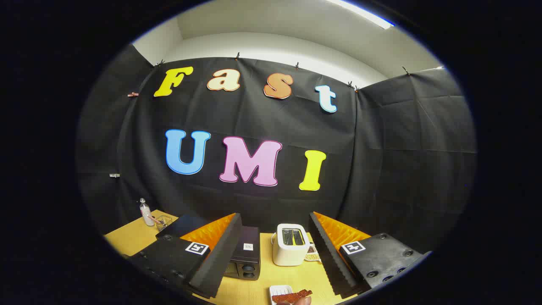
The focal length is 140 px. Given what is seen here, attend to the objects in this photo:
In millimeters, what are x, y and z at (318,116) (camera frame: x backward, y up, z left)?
(-893, 330, -300)

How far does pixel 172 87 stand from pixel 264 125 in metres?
0.792

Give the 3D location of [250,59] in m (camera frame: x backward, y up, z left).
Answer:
(-0.776, 0.854, 0.189)

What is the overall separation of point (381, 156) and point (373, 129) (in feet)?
0.784

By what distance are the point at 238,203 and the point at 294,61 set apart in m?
1.290

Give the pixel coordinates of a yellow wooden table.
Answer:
(127, 239)

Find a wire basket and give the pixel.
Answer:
(163,221)

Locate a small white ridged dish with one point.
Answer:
[279,290]

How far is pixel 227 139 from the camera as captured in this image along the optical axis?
2.541 ft

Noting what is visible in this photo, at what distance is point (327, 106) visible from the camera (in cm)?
90.2

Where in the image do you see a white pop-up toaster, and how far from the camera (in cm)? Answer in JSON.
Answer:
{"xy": [290, 245], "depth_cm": 39.6}

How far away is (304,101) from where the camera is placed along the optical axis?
2.861 feet

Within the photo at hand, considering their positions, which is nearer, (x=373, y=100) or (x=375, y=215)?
(x=375, y=215)

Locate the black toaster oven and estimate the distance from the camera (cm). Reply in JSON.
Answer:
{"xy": [245, 258], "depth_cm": 27.4}

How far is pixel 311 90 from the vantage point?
884 mm

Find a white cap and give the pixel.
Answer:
[142, 200]

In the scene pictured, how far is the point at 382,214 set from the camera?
2.105ft

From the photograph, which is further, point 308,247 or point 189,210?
point 189,210

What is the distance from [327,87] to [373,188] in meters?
0.937

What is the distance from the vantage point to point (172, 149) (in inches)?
27.60

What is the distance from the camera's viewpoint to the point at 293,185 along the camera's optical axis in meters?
0.848

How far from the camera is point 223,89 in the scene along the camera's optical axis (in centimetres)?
76.0
